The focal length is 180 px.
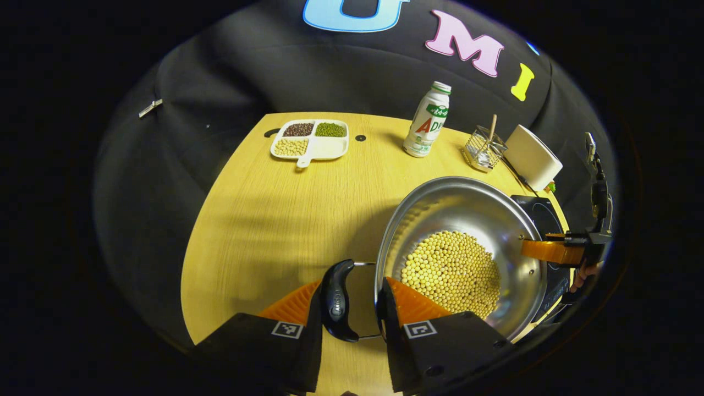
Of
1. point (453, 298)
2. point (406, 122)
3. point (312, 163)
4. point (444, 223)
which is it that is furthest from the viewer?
point (406, 122)

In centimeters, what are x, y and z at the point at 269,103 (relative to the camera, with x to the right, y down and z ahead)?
(-25.9, -34.7, 43.2)

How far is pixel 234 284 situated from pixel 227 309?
0.05m

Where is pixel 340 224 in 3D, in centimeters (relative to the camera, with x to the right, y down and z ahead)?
(-1.6, 3.8, 24.8)

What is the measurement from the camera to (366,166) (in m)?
0.33

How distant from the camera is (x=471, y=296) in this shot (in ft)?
0.55

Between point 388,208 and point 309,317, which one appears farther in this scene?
point 388,208

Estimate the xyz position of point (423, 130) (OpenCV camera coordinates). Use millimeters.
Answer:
(147, -163, 310)

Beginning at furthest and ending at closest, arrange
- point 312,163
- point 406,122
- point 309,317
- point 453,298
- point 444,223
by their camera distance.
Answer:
point 406,122 > point 312,163 > point 444,223 > point 453,298 > point 309,317

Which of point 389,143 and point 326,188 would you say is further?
point 389,143

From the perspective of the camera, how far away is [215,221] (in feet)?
0.72

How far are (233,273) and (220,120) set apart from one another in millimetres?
584

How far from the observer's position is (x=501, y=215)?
0.673ft

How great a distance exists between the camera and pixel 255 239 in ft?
0.70

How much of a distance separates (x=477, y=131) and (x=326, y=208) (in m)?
0.45

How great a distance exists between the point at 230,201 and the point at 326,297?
0.808 feet

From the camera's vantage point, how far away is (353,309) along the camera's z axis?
0.563ft

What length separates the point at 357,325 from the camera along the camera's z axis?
15.9 cm

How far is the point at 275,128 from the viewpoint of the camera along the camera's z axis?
38.6 centimetres

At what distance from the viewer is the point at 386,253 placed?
0.14 m

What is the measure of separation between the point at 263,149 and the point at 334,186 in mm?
197

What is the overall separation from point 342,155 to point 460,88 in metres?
0.57

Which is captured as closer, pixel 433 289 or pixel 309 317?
pixel 309 317
